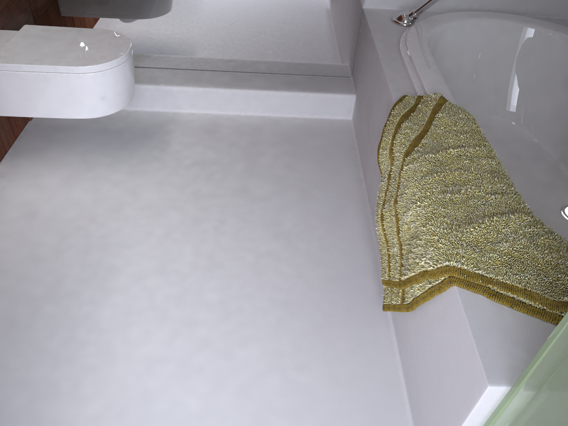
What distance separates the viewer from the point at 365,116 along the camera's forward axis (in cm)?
200

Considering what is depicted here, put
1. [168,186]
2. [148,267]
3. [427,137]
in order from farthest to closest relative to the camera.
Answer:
[168,186]
[148,267]
[427,137]

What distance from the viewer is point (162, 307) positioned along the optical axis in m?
1.48

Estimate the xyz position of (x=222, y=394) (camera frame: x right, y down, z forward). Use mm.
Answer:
(-161, 476, 1290)

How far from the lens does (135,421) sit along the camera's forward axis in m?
1.23

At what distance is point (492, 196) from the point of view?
1.13 m

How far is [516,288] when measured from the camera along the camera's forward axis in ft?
3.25

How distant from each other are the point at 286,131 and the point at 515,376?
1554 millimetres

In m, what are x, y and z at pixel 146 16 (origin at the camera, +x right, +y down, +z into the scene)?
(-0.60, -0.86, 2.15)

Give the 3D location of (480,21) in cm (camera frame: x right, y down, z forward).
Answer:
(82, -80, 205)

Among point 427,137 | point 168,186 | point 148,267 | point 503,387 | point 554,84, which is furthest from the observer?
point 554,84

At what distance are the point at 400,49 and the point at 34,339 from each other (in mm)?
1550

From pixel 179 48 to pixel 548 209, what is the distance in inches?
66.4

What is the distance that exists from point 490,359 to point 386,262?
1.68 ft

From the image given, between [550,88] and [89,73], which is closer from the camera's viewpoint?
[89,73]

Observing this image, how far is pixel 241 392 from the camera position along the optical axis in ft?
4.25

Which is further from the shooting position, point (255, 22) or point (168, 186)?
point (255, 22)

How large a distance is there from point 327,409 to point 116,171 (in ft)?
4.01

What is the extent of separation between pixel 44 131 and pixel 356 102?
54.0 inches

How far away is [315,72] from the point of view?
2338 millimetres

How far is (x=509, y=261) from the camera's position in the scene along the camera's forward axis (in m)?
1.02

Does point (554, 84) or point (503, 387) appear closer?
point (503, 387)

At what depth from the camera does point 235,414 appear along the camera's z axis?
1.25 m
